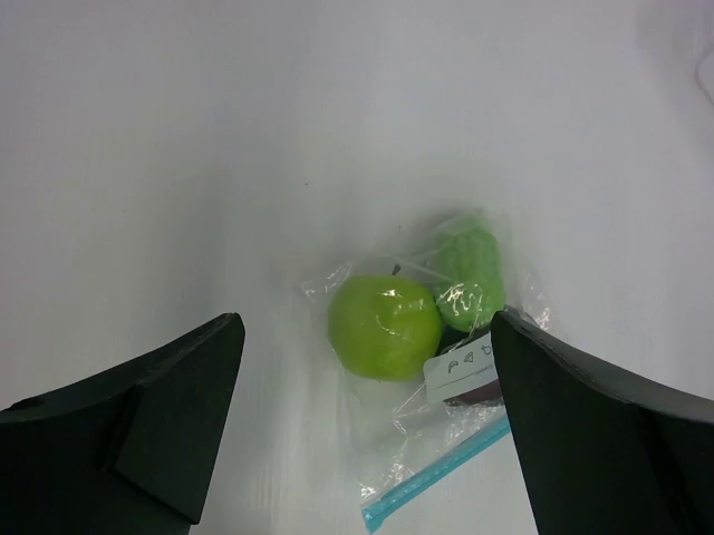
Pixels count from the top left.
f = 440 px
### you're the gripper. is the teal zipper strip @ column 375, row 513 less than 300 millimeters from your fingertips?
yes

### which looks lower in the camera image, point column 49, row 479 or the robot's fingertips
point column 49, row 479

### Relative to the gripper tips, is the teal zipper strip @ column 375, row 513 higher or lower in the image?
lower

